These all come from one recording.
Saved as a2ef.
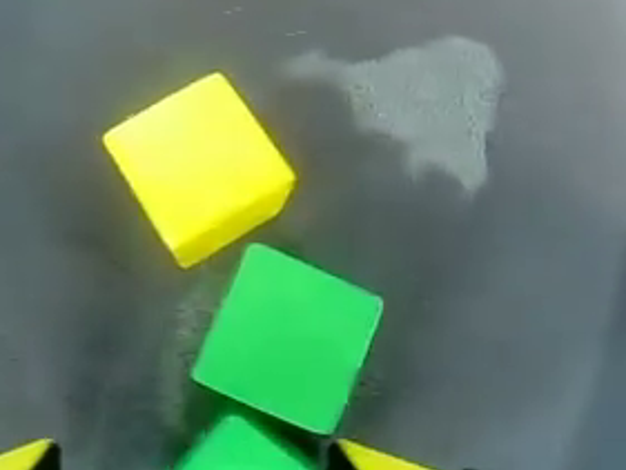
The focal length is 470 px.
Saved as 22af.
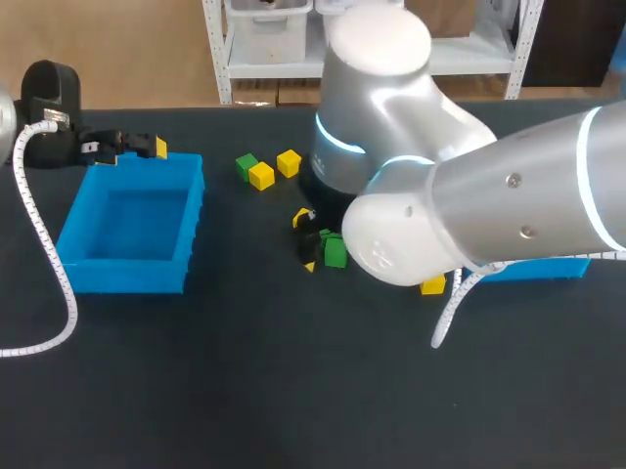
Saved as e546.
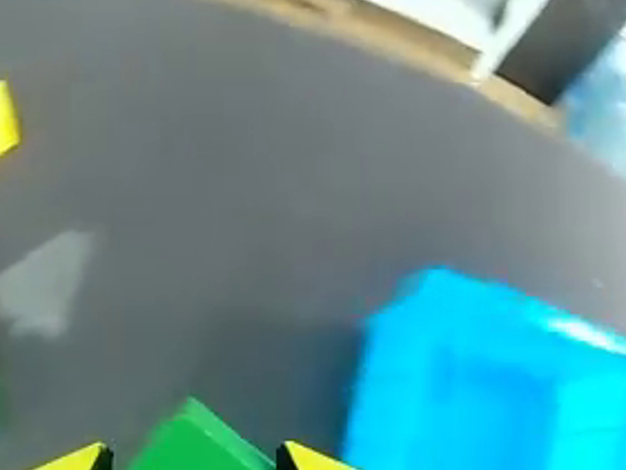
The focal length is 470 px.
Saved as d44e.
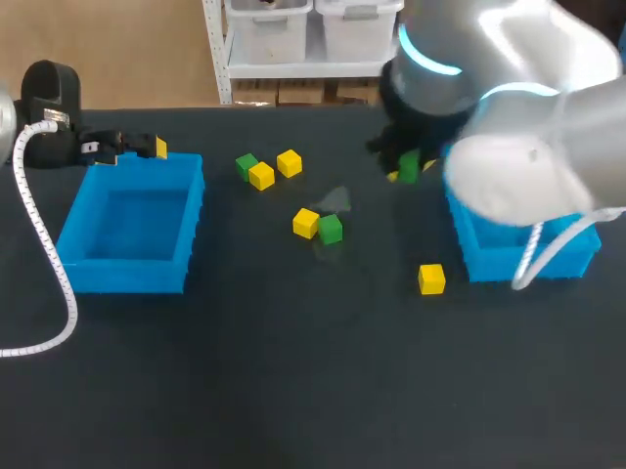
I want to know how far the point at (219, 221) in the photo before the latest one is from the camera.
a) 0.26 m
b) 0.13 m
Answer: a
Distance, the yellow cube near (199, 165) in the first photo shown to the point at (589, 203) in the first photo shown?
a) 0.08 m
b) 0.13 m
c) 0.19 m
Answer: b
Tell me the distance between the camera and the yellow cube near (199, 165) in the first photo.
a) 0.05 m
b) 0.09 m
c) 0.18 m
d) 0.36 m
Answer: b
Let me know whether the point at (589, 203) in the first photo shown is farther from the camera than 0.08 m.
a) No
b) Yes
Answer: b
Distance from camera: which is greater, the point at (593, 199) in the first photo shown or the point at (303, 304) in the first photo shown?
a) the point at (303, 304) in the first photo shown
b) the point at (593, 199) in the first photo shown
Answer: b
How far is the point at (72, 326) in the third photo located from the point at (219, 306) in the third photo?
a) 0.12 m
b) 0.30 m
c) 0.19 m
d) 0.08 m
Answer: d
